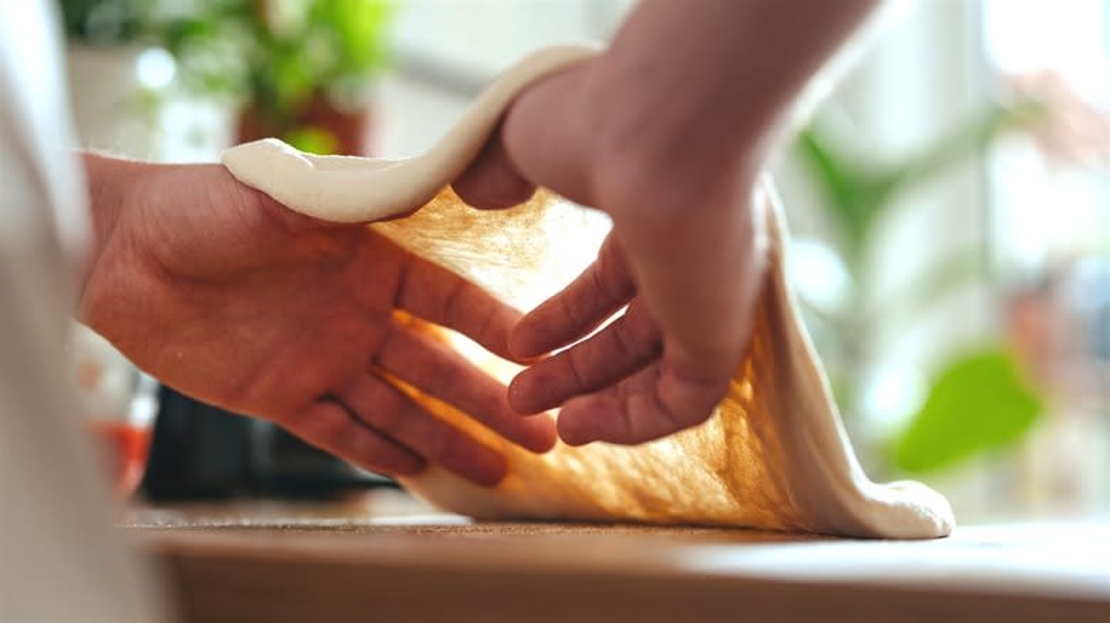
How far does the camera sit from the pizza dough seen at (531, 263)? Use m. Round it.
0.72 m
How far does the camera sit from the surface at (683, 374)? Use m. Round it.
0.62 m
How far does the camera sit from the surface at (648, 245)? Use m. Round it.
0.58 m
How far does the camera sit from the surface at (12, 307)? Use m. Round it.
0.49 m
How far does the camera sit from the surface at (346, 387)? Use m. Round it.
0.80 m
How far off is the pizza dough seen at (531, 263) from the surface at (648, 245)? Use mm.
145 mm
